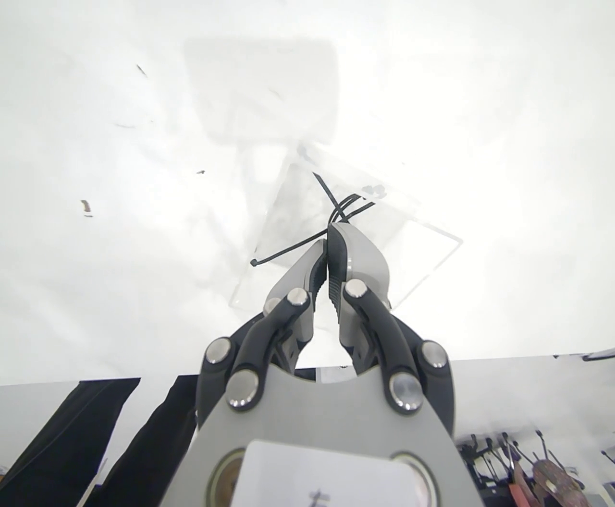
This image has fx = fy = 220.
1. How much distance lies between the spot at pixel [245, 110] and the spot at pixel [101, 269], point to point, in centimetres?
Approximately 15.9 cm.
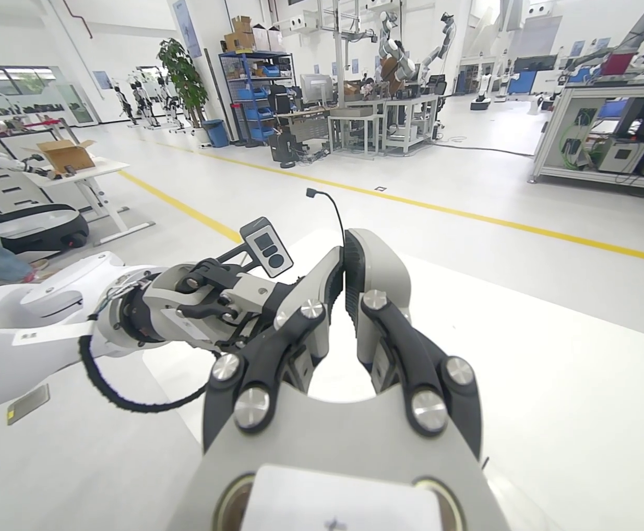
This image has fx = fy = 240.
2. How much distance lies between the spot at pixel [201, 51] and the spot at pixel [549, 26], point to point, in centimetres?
Approximately 679.3 cm.
